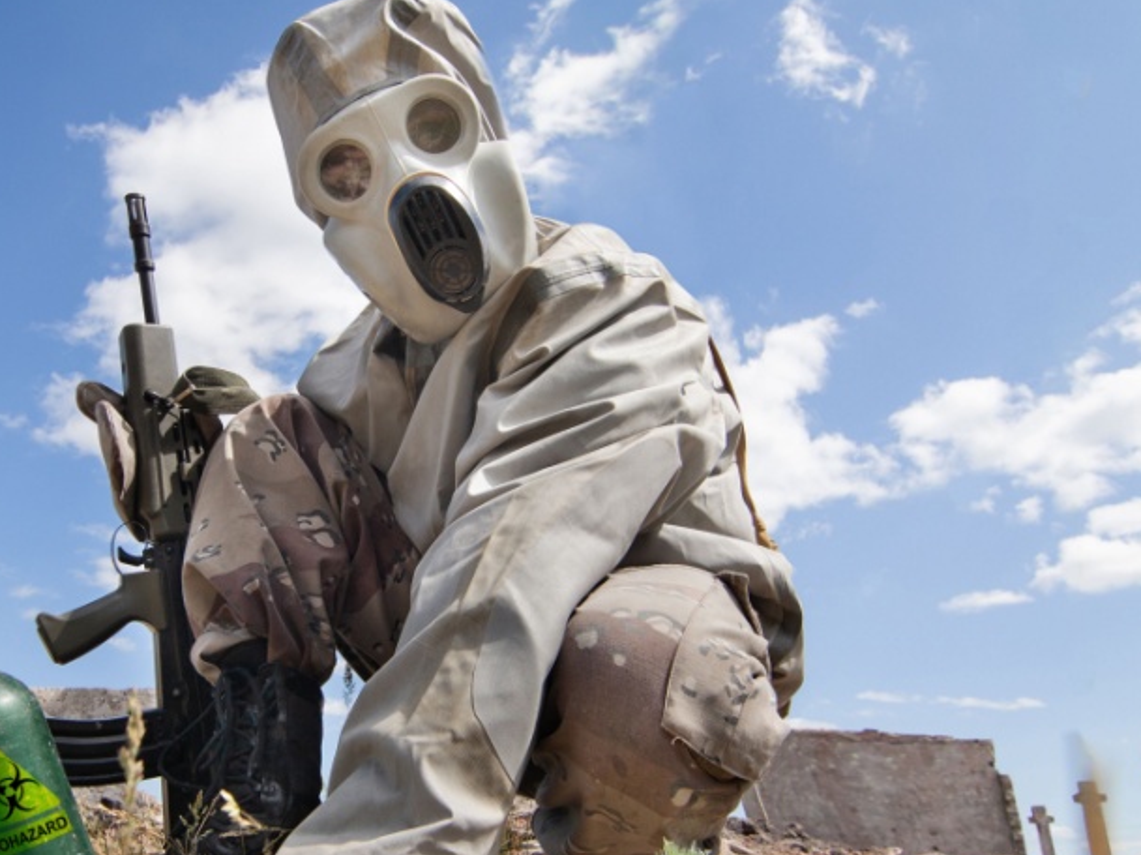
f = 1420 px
Of the green gas cylinder and the gas mask @ (418, 205), the more remote from the camera is the gas mask.
